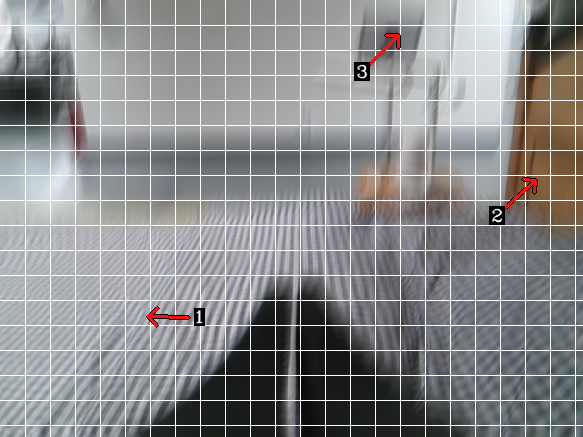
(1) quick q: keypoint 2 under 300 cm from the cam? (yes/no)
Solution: Yes
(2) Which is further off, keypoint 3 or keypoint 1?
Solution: Keypoint 3
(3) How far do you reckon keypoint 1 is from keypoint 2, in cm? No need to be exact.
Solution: 117 cm
